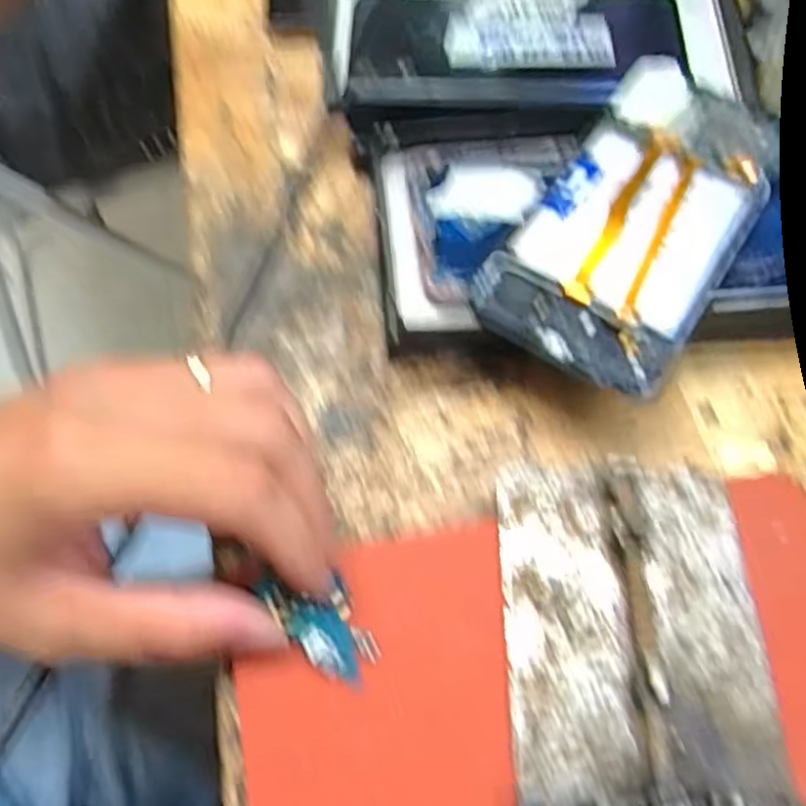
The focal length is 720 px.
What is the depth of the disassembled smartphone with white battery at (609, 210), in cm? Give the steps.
Edge pixels: (718, 94), (544, 361)
Real size ~ 12.0 cm
Apparent size = sqrt((718 - 544)**2 + (361 - 94)**2) = 319 px
Depth = focal length * real size / apparent size = 720 * 12.0 / 319 = 27.1 cm
